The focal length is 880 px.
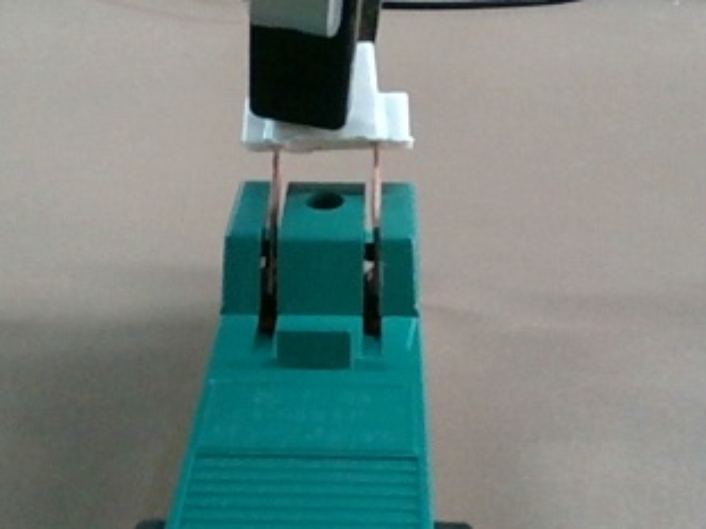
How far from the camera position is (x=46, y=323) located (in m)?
0.238

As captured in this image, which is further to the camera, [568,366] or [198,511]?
[568,366]

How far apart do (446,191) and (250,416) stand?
165 millimetres

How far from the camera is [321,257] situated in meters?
0.183

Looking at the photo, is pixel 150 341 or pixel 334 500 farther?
pixel 150 341

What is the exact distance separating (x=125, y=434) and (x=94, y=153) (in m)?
0.163

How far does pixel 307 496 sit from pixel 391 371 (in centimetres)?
3.5

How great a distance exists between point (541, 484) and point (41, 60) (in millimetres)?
337

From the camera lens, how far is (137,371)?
0.221m

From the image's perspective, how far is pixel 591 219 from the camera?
11.48 inches

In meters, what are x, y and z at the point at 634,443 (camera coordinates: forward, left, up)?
(0.197, -0.064, -0.041)

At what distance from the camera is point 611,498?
7.23 inches

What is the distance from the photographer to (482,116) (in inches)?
14.46

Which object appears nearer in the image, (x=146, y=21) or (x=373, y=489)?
(x=373, y=489)

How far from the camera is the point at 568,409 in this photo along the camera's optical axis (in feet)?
0.681

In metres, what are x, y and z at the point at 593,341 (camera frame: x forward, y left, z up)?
(0.231, -0.064, -0.021)

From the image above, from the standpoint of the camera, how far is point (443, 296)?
0.250 metres

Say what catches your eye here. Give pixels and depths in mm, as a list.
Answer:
- load switch [312,405]: 162 mm
